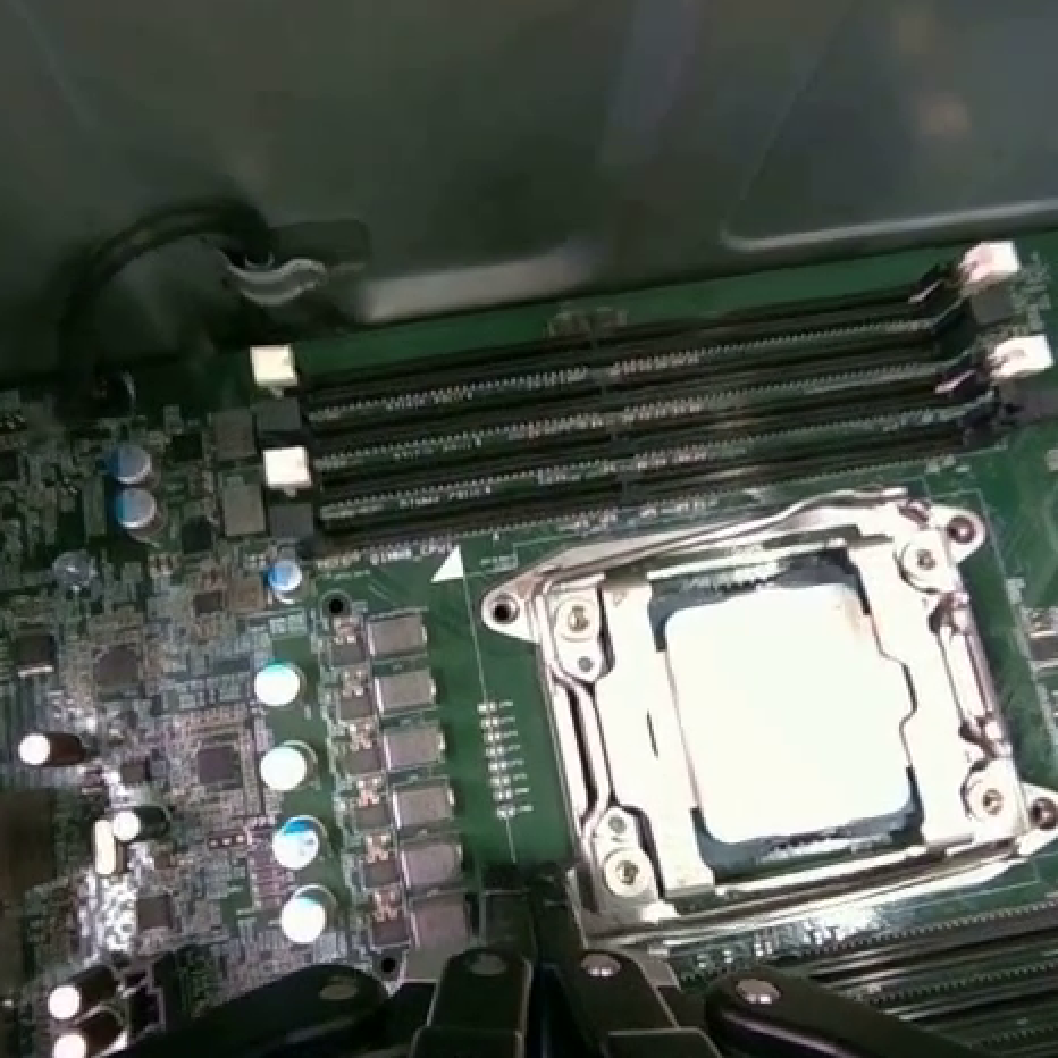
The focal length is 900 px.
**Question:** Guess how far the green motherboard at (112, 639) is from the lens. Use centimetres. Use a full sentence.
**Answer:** The green motherboard at (112, 639) has a depth from the camera of 17.3 centimetres.

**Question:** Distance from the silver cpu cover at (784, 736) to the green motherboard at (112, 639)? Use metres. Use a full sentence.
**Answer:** The green motherboard at (112, 639) and the silver cpu cover at (784, 736) sit about 0.127 metres from each other.

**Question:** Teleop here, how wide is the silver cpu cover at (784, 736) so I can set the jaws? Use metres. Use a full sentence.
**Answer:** From the image, the width of the silver cpu cover at (784, 736) is estimated at 0.083 metres.

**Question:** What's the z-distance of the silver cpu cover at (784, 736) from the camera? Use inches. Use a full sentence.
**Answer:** Looking through the camera, the silver cpu cover at (784, 736) is about 6.4 inches away.

